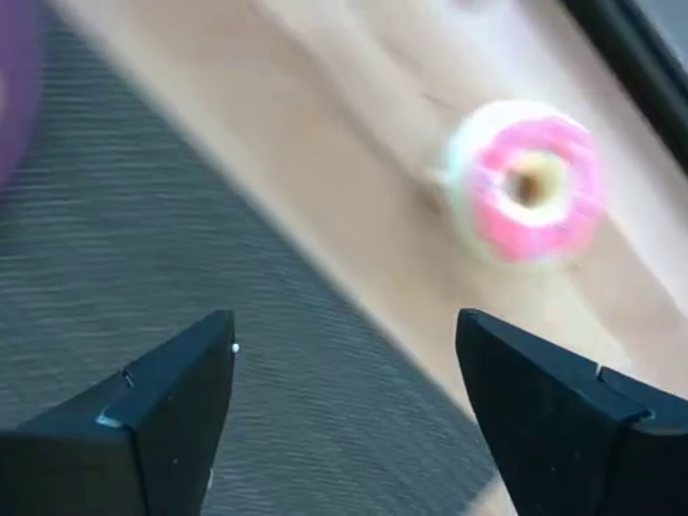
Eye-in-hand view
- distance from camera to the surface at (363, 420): 25 cm.
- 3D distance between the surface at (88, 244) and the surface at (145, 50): 10 cm.
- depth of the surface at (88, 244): 21 cm.
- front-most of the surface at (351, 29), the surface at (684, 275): The surface at (351, 29).
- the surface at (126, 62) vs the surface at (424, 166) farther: The surface at (424, 166).
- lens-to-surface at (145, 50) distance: 22 cm.
